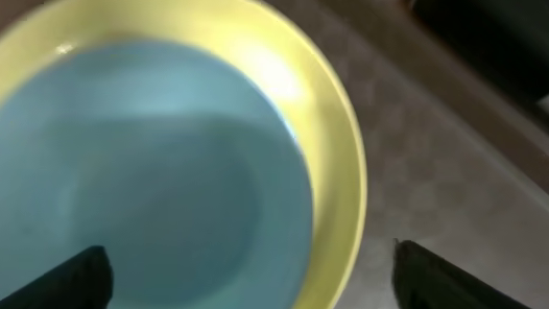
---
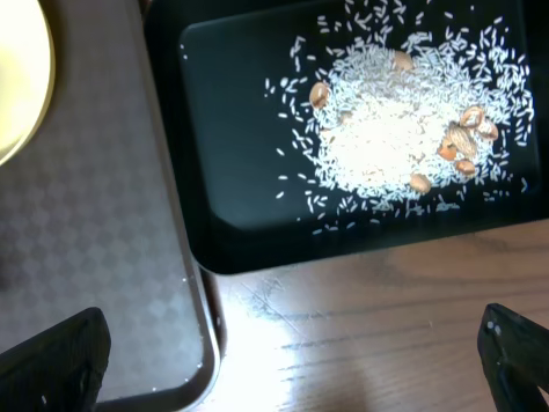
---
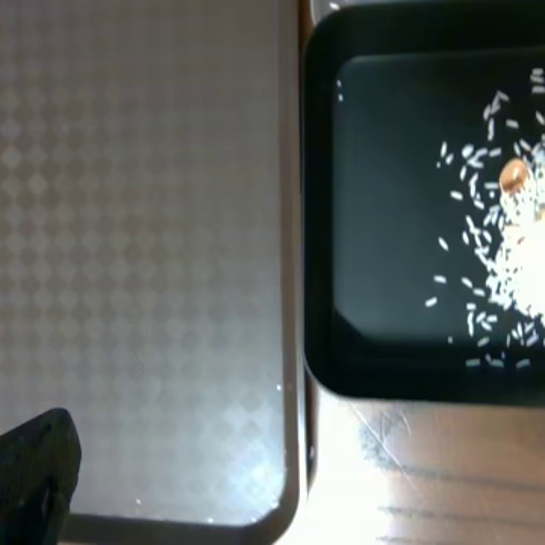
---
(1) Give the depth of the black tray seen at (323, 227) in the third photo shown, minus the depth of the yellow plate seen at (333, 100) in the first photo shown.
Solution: 11.7 cm.
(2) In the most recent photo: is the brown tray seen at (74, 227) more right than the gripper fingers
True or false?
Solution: False.
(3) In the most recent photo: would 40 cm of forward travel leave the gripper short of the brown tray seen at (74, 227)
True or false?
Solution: False.
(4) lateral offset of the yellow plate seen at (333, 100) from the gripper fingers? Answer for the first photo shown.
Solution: 4.0 cm right.
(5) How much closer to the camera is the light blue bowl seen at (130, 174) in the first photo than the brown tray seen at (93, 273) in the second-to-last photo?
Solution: 12.6 cm.
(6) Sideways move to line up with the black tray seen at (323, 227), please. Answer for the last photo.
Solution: 0.6 cm right.
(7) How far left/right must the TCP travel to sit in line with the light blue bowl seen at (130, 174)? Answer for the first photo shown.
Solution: 5.6 cm left.
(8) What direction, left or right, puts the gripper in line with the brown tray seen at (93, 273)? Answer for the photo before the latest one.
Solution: Left.
